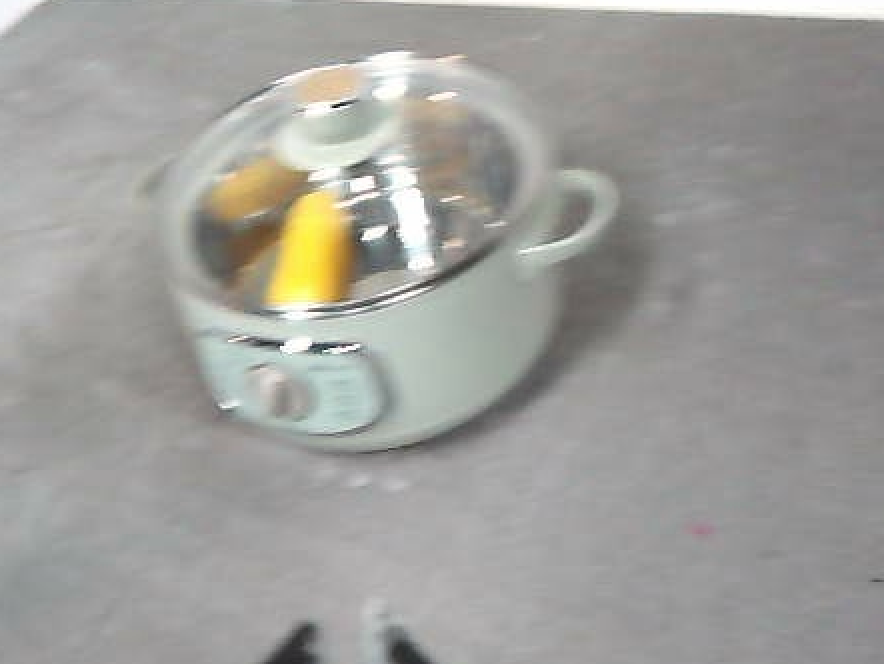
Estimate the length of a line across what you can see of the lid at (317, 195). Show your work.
Physical span: about 22.9 cm
Opposite edges: (166, 248), (531, 122)
Span in the image = sqrt((531 - 166)^2 + (248 - 122)^2) = 386 px
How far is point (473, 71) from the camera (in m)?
0.554
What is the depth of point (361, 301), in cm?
47.2
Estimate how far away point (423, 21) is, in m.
0.882
